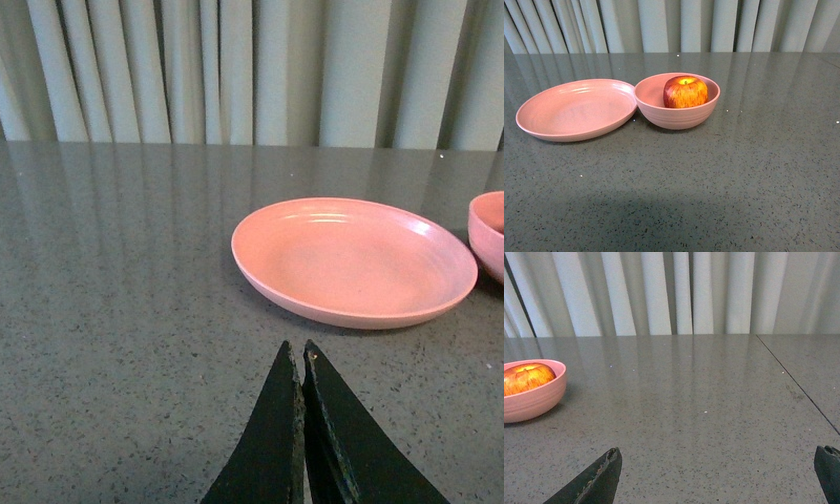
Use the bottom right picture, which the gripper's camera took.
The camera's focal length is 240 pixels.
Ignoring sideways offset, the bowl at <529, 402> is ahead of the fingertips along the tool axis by 19 cm.
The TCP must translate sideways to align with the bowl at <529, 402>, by 22 cm to the left.
